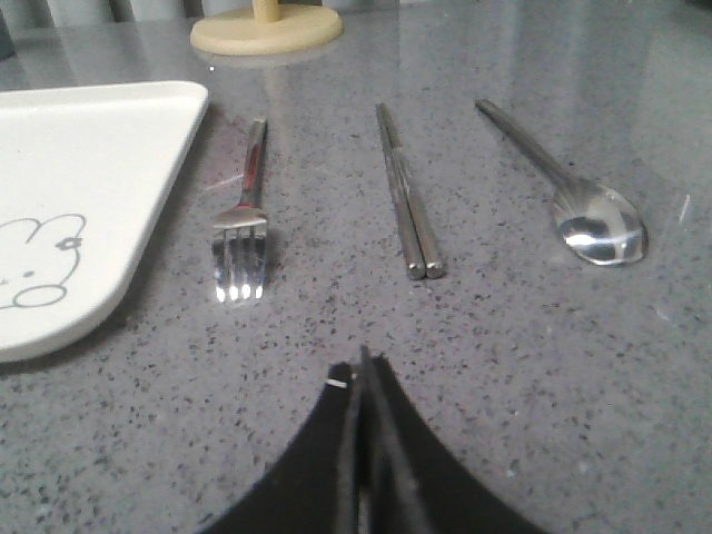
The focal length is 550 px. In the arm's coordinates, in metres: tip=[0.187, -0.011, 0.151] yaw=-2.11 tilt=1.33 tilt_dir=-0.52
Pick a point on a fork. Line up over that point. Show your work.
Fork: pixel (240, 238)
Where the gripper would land: (383, 521)
Offset right in the picture ≈ -0.054 m
Offset up in the picture ≈ 0.120 m
Picture right, in the arm's axes = (cos(yaw), sin(yaw)) = (cos(-2.11), sin(-2.11)) = (-0.513, -0.858)
Picture up, in the arm's axes = (-sin(yaw), cos(yaw)) = (0.858, -0.513)
Move = offset right * picture right + offset up * picture up = -0.054 * (-0.513, -0.858) + 0.120 * (0.858, -0.513) = (0.131, -0.015) m
Goal = tip + move = (0.187, -0.011) + (0.131, -0.015) = (0.318, -0.026) m
Length of the move = sqrt(0.131^2 + (-0.015)^2) = 0.132 m
Lined up to begin with (within 0.02 m)? 0.132 >= 0.02, so no
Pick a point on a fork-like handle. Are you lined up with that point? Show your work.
Fork-like handle: pixel (258, 132)
Where the gripper would land: (383, 521)
Offset right in the picture ≈ -0.064 m
Offset up in the picture ≈ 0.246 m
Picture right, in the arm's axes = (cos(yaw), sin(yaw)) = (cos(-2.11), sin(-2.11)) = (-0.513, -0.858)
Picture up, in the arm's axes = (-sin(yaw), cos(yaw)) = (0.858, -0.513)
Move = offset right * picture right + offset up * picture up = -0.064 * (-0.513, -0.858) + 0.246 * (0.858, -0.513) = (0.244, -0.071) m
Goal = tip + move = (0.187, -0.011) + (0.244, -0.071) = (0.431, -0.082) m
Length of the move = sqrt(0.244^2 + (-0.071)^2) = 0.254 m
Lined up (within 0.02 m)? 0.254 >= 0.02, so no
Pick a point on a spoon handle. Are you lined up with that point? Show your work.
Spoon handle: pixel (562, 178)
Where the gripper would land: (383, 521)
Offset right in the picture ≈ 0.099 m
Offset up in the picture ≈ 0.172 m
Picture right, in the arm's axes = (cos(yaw), sin(yaw)) = (cos(-2.11), sin(-2.11)) = (-0.513, -0.858)
Picture up, in the arm's axes = (-sin(yaw), cos(yaw)) = (0.858, -0.513)
Move = offset right * picture right + offset up * picture up = 0.099 * (-0.513, -0.858) + 0.172 * (0.858, -0.513) = (0.097, -0.173) m
Goal = tip + move = (0.187, -0.011) + (0.097, -0.173) = (0.284, -0.184) m
Length of the move = sqrt(0.097^2 + (-0.173)^2) = 0.198 m
Lined up (within 0.02 m)? 0.198 >= 0.02, so no
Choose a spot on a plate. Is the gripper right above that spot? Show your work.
Plate: pixel (92, 156)
Where the gripper would land: (383, 521)
Offset right in the picture ≈ -0.163 m
Offset up in the picture ≈ 0.229 m
Picture right, in the arm's axes = (cos(yaw), sin(yaw)) = (cos(-2.11), sin(-2.11)) = (-0.513, -0.858)
Picture up, in the arm's axes = (-sin(yaw), cos(yaw)) = (0.858, -0.513)
Move = offset right * picture right + offset up * picture up = -0.163 * (-0.513, -0.858) + 0.229 * (0.858, -0.513) = (0.280, 0.022) m
Goal = tip + move = (0.187, -0.011) + (0.280, 0.022) = (0.467, 0.011) m
Length of the move = sqrt(0.280^2 + 0.022^2) = 0.281 m
Lined up (within 0.02 m)? 0.281 >= 0.02, so no
